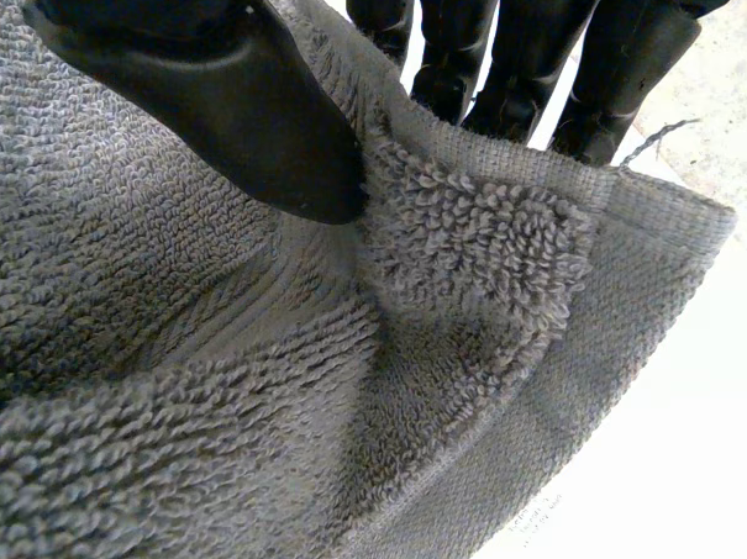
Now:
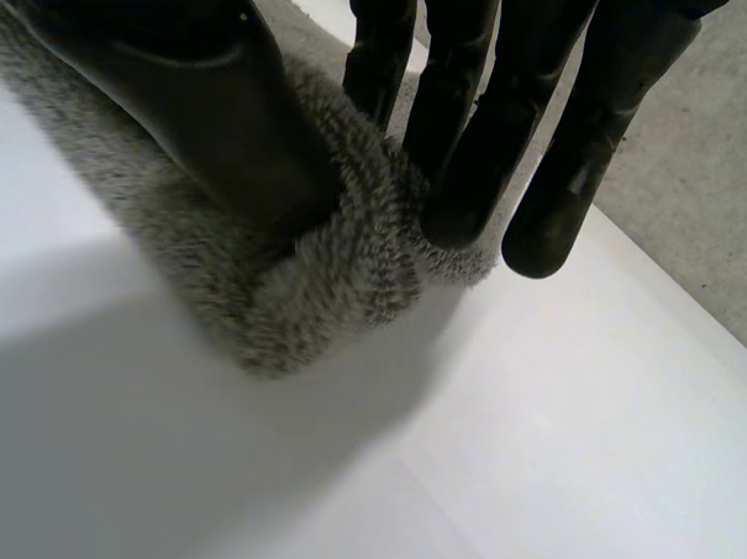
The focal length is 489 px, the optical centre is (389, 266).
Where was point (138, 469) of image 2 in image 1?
out of view
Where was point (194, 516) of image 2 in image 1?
out of view
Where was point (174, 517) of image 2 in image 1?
out of view
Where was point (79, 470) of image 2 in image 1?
out of view
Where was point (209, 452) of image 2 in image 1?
out of view
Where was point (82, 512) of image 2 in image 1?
out of view
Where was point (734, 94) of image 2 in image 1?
out of view
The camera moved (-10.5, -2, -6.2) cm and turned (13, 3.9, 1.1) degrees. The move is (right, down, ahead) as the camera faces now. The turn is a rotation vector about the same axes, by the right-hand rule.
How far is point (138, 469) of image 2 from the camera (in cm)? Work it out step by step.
Match in image 1: out of view, so can't triangulate
Estimated depth ≈ 19.3 cm
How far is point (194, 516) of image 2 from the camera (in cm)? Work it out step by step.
Match in image 1: out of view, so can't triangulate
Estimated depth ≈ 19.3 cm
